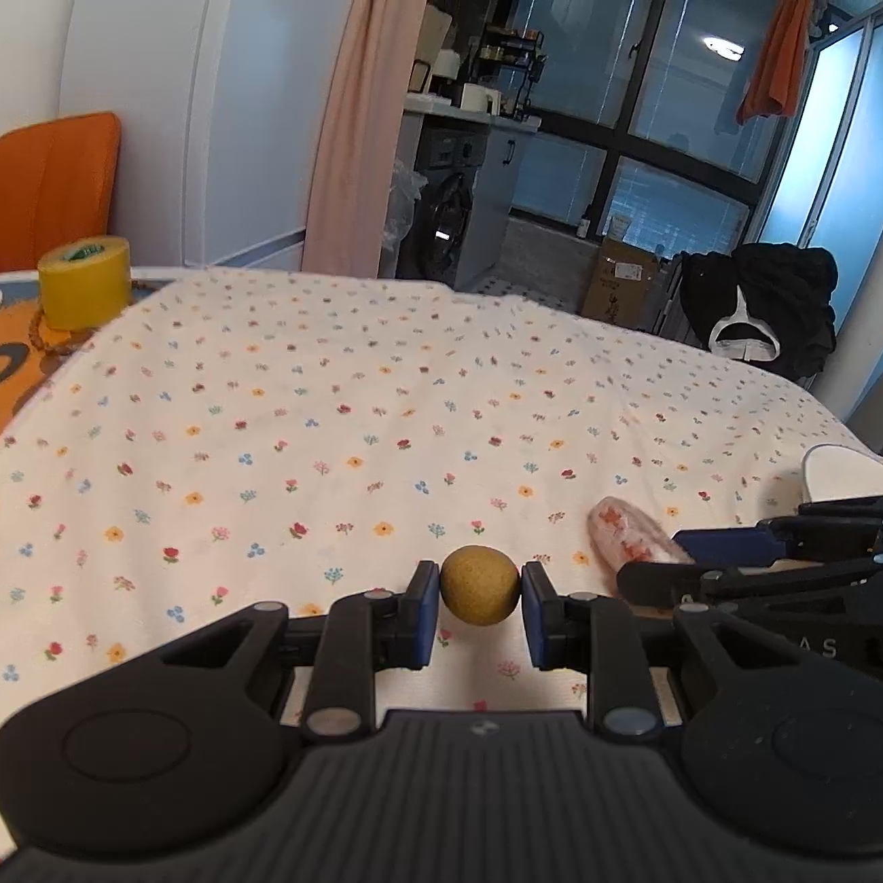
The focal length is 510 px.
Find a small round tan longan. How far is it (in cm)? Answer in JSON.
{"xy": [481, 587], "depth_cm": 14.5}
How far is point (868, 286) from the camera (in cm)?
95.6
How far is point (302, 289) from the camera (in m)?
0.382
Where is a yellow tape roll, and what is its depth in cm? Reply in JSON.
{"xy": [85, 289], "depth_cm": 26.4}
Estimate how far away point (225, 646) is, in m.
0.082
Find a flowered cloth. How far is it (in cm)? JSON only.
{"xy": [255, 437], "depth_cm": 23.4}
